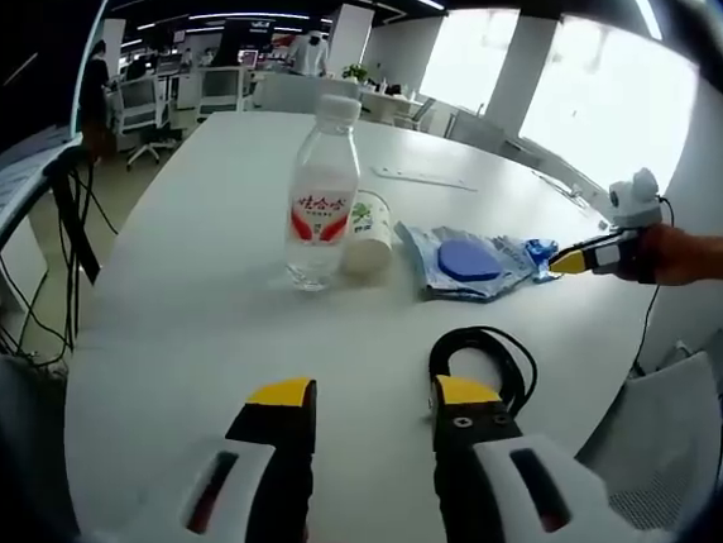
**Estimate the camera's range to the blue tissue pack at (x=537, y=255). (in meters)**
0.388

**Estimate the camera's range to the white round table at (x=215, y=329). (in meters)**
0.200

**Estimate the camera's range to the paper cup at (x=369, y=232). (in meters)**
0.261

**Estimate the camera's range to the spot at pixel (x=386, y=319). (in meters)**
0.254

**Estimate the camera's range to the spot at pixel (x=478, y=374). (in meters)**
0.223

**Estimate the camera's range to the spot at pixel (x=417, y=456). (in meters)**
0.159

